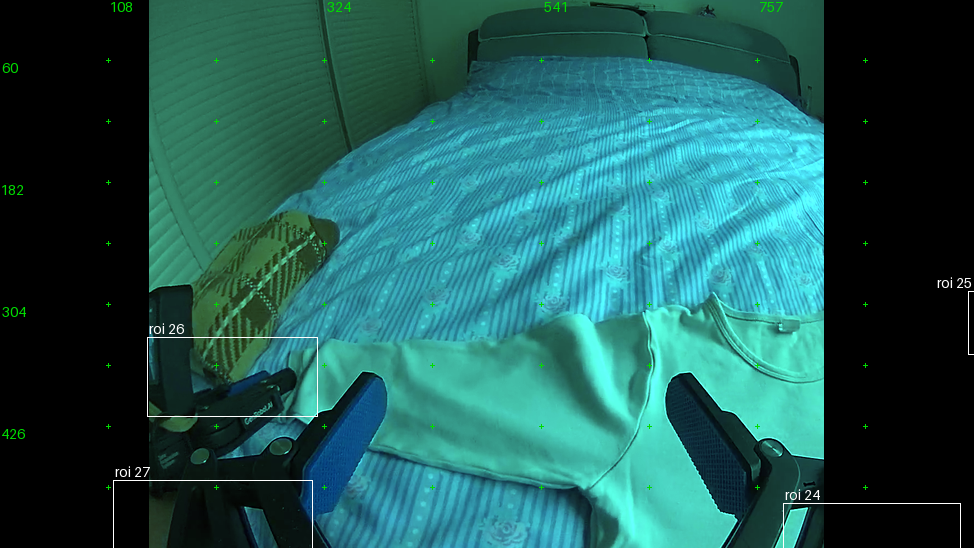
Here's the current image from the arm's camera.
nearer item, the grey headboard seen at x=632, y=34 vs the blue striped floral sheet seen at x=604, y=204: The blue striped floral sheet
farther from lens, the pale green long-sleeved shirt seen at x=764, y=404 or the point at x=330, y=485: The pale green long-sleeved shirt seen at x=764, y=404
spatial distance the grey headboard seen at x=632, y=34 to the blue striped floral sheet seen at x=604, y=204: 1.59 meters
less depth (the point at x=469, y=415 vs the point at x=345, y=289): The point at x=469, y=415
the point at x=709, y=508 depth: 0.13 meters
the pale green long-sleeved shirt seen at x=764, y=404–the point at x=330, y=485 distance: 0.25 meters
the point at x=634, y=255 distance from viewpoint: 0.30 meters
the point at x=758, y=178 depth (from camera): 0.37 meters
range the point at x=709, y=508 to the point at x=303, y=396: 0.29 meters
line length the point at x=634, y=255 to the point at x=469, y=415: 0.21 meters
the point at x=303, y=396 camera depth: 0.23 meters
